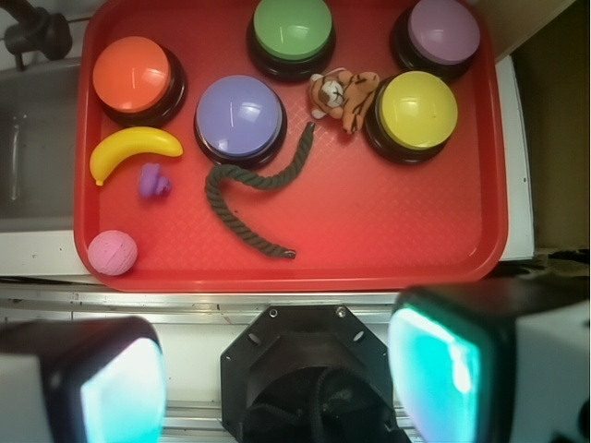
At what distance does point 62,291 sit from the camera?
0.283m

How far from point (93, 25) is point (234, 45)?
14.5 centimetres

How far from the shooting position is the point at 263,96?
26.0 centimetres

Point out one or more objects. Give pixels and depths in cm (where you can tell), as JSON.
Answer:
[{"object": "green button", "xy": [292, 29], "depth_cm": 26.7}, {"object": "tray", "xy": [416, 249], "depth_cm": 29.4}, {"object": "rope", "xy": [247, 180]}, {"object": "lavender button", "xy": [240, 114], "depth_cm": 25.9}]

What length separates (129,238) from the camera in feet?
0.881

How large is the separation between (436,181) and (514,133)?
11.2 cm

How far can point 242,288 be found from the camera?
280 mm

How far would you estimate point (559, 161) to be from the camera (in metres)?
0.283

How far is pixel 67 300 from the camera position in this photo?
0.283 m

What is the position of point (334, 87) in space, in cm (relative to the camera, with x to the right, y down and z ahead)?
(4.7, -12.1, 26.3)

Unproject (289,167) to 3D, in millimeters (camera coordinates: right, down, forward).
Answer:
(8, -54, 281)

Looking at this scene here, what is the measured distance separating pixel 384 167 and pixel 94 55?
1.009 feet

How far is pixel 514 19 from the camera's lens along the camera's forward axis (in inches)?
10.20

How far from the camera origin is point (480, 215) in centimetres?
29.9

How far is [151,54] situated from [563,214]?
16.76 inches
